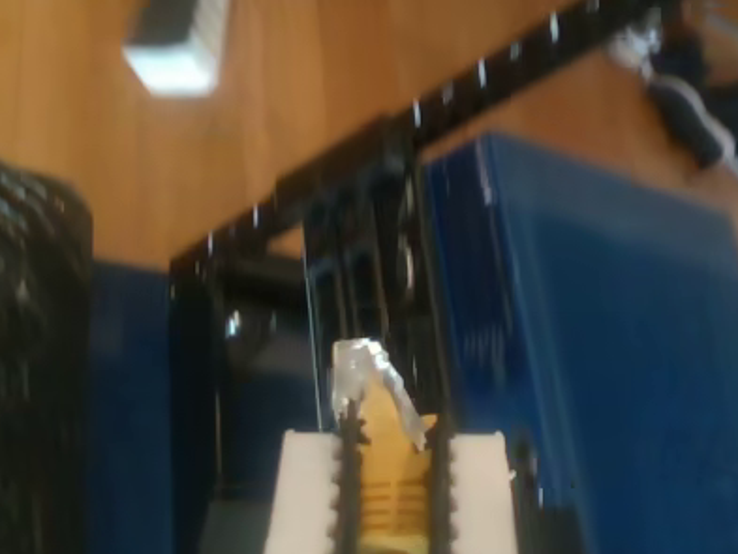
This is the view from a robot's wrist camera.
closer to camera (the point at (421, 15) vs the blue switch near (616, 387)): The blue switch near (616, 387).
est. distance the point at (220, 123) to the blue switch near (616, 387): 154 centimetres.
farther of the point at (720, 59) and the point at (624, 374): The point at (720, 59).
the point at (220, 123) distance from lens: 197 centimetres.
